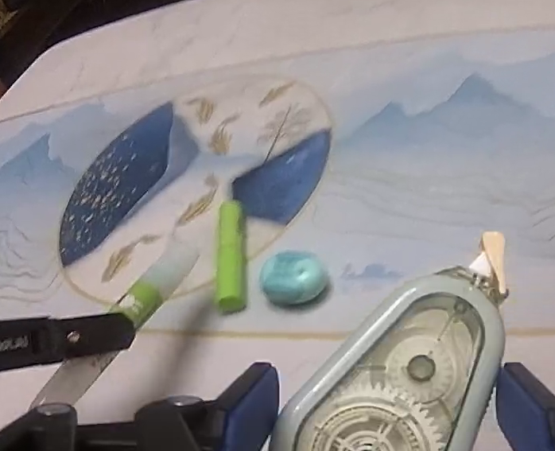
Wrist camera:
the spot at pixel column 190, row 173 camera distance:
47.9 cm.
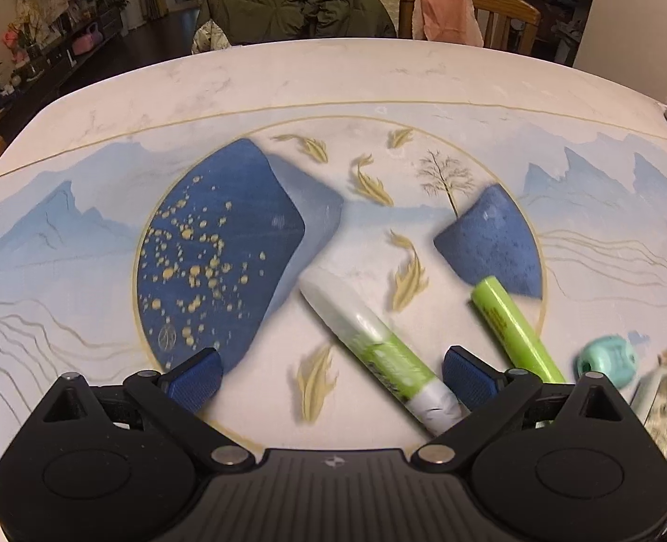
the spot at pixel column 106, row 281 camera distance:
18.4 cm.
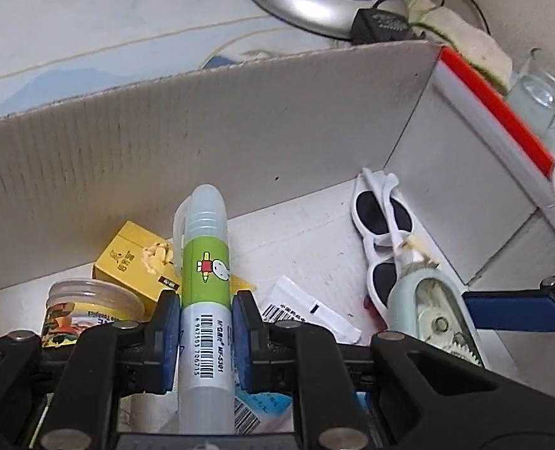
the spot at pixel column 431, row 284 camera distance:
20.5 cm.
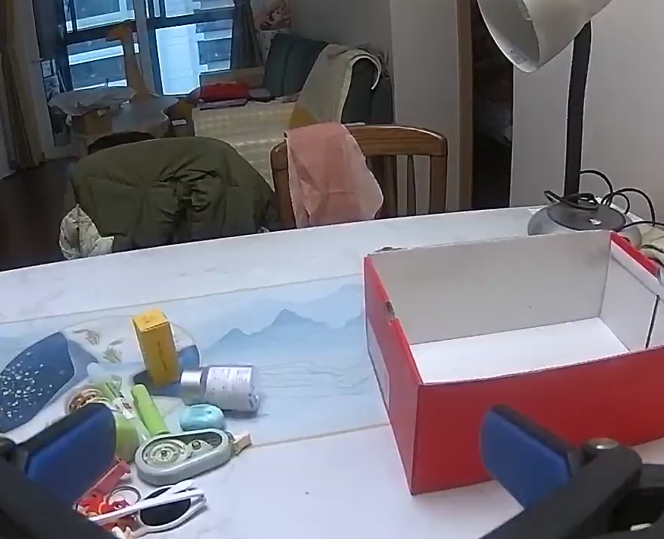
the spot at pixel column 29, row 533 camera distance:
5.9 cm.
